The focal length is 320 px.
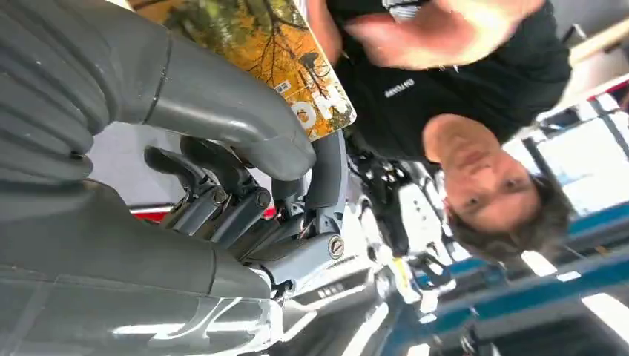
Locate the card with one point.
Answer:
[282,51]

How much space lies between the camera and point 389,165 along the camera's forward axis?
80.55 inches

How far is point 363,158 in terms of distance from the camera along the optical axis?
2019mm
